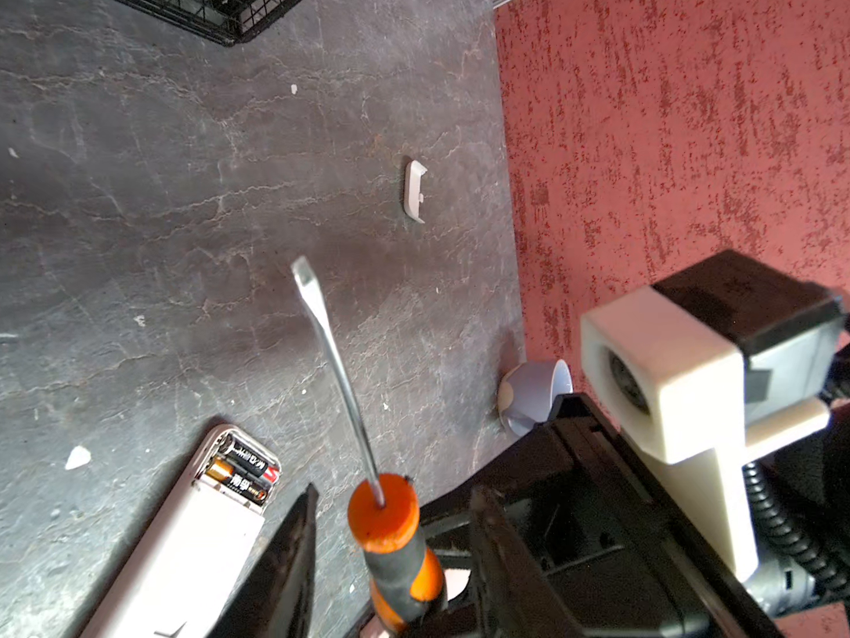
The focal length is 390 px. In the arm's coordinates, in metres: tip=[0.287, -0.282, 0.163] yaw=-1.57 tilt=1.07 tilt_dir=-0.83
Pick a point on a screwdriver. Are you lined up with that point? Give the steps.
Screwdriver: pixel (384, 511)
Spot straight below the gripper: (123, 440)
Gap right in the image ≈ 0.009 m
Gap up in the image ≈ -0.003 m
Image right, in the arm's axes = (cos(yaw), sin(yaw)) = (cos(-1.57), sin(-1.57)) = (0.001, -1.000)
Image up, in the arm's axes = (-sin(yaw), cos(yaw)) = (1.000, 0.001)
Move = gap right × image right + gap up × image up = 0.009 × (0.001, -1.000) + (-0.003) × (1.000, 0.001) = (-0.003, -0.009) m
Target = tip + move = (0.287, -0.282) + (-0.003, -0.009) = (0.284, -0.291) m
Length of the move = √((-0.003)² + (-0.009)²) = 0.009 m
Lined up (within 0.02 m)? 0.009 < 0.02, so yes
